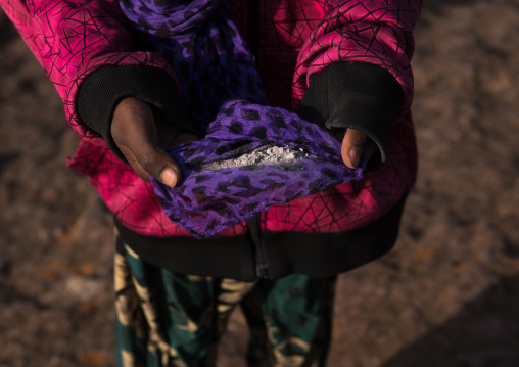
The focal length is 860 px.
Depth check: which is nearer the camera, the folded cloth or the black waistband?
=> The folded cloth
Quick check: width of the black knit cuff @ (x=124, y=87), in inches?
=> 3.7 inches
